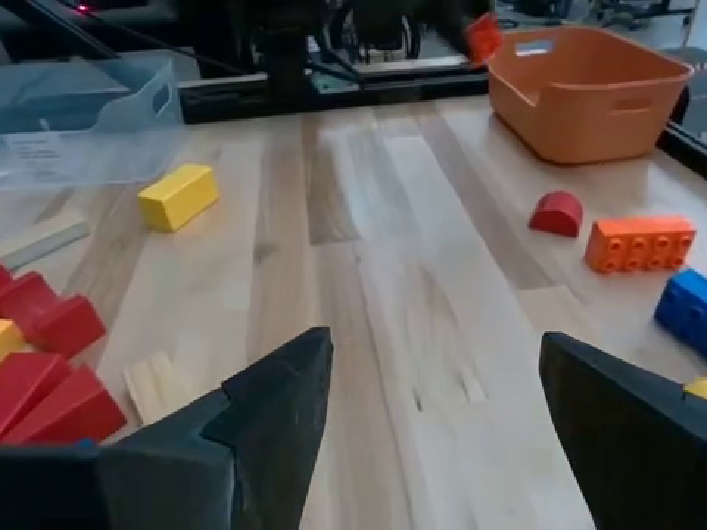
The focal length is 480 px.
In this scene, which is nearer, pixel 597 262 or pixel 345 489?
pixel 345 489

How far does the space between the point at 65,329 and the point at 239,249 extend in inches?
4.98

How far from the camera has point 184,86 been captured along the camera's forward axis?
67.0cm

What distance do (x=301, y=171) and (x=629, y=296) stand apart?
12.27 inches

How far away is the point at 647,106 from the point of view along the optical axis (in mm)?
402

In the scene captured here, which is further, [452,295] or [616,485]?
[452,295]

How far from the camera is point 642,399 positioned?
0.07 m

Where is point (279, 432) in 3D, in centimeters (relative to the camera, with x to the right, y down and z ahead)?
(-1.1, 2.5, 7.3)

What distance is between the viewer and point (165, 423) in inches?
2.62

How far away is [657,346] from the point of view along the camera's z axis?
0.27 meters

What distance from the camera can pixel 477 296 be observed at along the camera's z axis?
0.31 meters

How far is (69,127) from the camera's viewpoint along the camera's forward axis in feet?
1.89

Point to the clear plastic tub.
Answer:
(50, 102)

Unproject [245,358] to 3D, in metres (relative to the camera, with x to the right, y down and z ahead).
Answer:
(-0.064, 0.055, 0.291)

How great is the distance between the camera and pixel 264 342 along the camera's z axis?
299 millimetres

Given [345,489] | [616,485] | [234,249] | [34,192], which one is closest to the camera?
[616,485]

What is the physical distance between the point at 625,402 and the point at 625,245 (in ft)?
0.92

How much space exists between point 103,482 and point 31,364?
27.1 cm
